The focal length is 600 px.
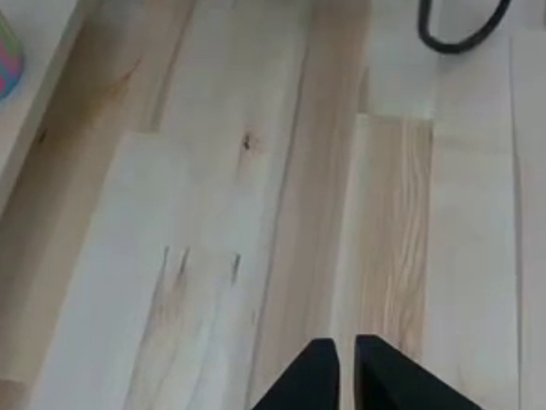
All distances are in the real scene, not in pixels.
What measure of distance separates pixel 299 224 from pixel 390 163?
2.43 inches

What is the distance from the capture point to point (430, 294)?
0.28 meters

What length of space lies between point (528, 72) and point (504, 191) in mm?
87

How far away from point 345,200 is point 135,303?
0.12 metres

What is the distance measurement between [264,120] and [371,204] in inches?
3.17

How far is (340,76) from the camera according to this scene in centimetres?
36.2

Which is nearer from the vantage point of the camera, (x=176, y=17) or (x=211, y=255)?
(x=211, y=255)

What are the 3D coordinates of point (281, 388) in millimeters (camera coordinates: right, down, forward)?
(1, 25, 80)

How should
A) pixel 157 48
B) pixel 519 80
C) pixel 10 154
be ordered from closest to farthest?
pixel 10 154, pixel 519 80, pixel 157 48

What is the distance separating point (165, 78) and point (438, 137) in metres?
0.17

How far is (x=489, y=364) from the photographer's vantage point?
0.27m

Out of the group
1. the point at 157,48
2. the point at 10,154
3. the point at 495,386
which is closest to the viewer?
the point at 495,386

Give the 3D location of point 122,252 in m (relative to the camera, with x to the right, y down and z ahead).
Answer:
(-0.077, 0.024, 0.307)

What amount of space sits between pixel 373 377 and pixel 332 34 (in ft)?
1.06

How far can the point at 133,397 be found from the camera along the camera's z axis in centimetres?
26.7

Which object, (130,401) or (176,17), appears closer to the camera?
(130,401)

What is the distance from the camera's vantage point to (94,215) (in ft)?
1.05

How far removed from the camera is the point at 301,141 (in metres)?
0.34

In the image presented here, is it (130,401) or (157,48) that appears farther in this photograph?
(157,48)

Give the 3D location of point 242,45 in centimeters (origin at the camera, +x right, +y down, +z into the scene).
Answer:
(-1.9, -9.8, 37.9)

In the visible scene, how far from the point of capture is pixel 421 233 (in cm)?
30.3

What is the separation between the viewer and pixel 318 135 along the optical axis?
339 mm

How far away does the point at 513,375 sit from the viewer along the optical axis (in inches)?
10.31
